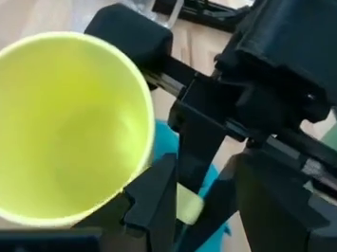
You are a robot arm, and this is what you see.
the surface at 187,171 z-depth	0.155 metres
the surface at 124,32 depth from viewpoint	0.153 metres
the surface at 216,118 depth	0.152 metres
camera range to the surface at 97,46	0.122 metres
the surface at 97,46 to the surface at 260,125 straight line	0.086 metres
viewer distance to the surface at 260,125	0.152 metres
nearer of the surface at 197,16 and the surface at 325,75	the surface at 325,75
